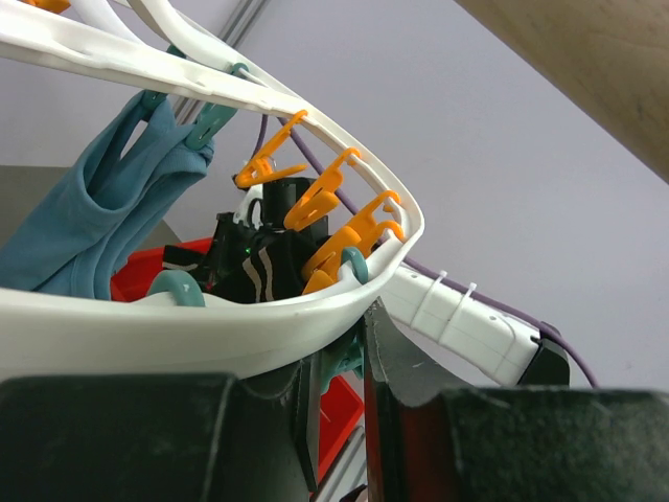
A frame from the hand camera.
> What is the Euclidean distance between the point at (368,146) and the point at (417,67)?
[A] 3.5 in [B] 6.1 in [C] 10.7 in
B
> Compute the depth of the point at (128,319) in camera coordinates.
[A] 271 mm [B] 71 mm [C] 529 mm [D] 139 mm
B
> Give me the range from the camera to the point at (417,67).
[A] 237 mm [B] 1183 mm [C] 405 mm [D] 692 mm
D
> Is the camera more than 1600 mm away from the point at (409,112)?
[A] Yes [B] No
B
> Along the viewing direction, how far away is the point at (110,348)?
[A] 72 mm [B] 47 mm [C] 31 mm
A
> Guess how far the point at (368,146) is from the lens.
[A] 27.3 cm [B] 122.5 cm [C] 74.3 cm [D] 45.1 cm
C
